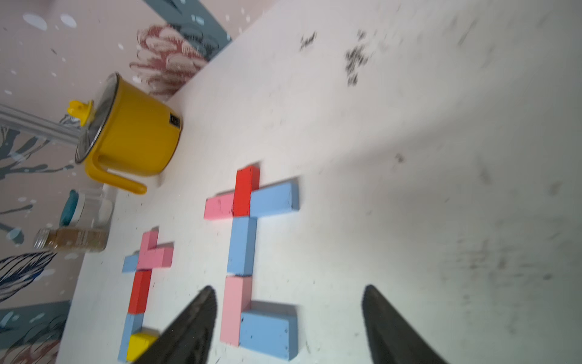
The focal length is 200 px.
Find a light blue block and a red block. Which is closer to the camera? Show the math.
Light blue block: pixel (275, 200), depth ≈ 22.7 cm
Red block: pixel (247, 175), depth ≈ 26.4 cm
Depths: 22.7 < 26.4
Answer: light blue block
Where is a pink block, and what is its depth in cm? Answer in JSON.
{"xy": [239, 284], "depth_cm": 22.4}
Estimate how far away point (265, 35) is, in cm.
35.5
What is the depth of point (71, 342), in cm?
47.6
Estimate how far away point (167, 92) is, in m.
0.574
